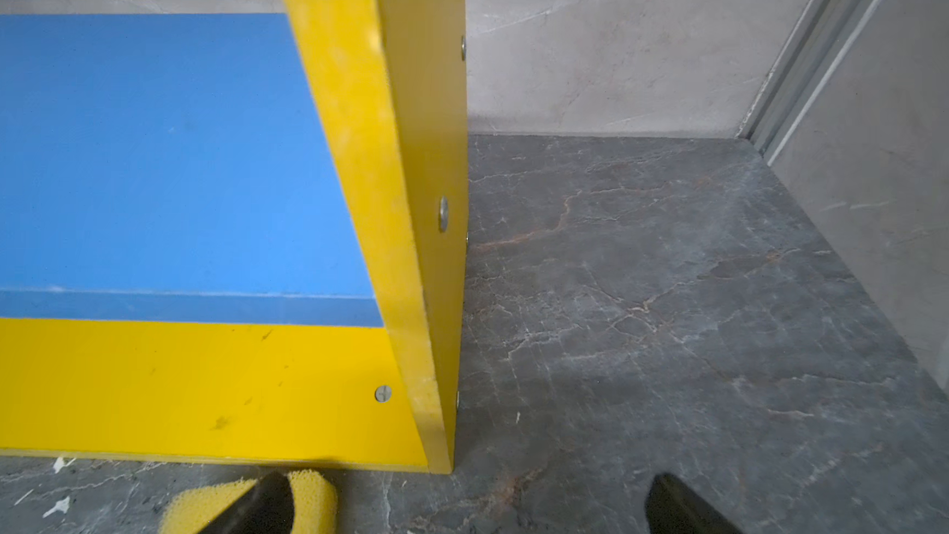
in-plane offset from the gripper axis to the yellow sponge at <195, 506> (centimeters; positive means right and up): (-13, -7)
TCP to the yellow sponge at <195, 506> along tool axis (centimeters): 4
